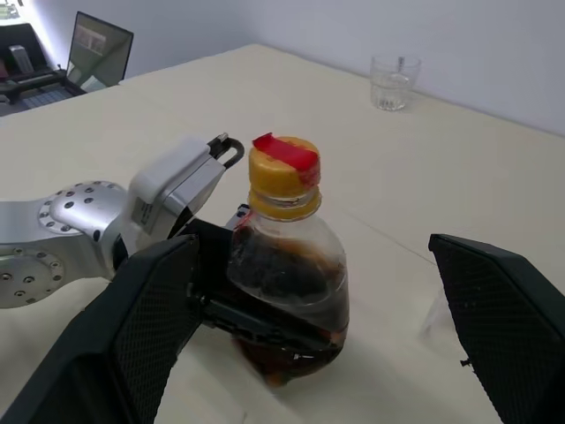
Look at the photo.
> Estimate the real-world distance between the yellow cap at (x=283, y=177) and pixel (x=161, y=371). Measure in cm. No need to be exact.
8 cm
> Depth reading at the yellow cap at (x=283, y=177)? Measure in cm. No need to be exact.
13 cm
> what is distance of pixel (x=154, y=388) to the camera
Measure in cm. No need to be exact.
7 cm
